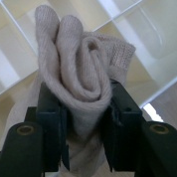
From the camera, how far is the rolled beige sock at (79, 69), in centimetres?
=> about 8.5 centimetres
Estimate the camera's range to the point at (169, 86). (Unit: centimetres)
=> about 14.5 centimetres
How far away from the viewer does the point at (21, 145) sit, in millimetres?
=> about 59 millimetres
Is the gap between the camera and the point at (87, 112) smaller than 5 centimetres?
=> nope
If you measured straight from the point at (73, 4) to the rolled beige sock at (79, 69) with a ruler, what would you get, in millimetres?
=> about 145 millimetres
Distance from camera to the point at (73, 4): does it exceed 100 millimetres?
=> yep
